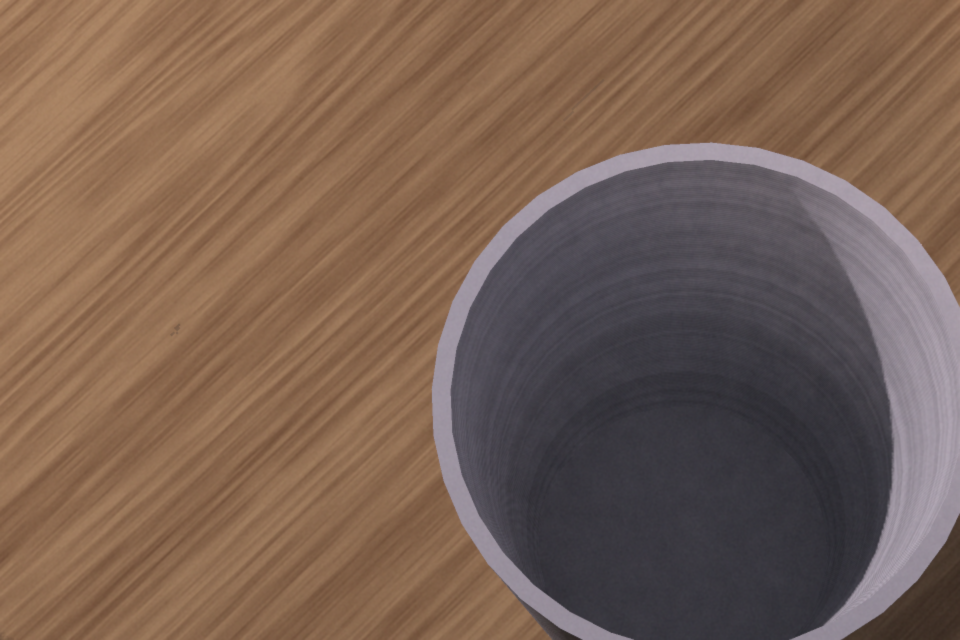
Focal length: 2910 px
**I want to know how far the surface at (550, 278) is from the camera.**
~494 mm

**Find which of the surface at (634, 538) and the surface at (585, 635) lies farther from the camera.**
the surface at (634, 538)

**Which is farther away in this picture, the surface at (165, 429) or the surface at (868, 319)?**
the surface at (165, 429)

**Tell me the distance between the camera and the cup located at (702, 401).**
~563 mm

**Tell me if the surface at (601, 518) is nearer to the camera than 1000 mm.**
yes

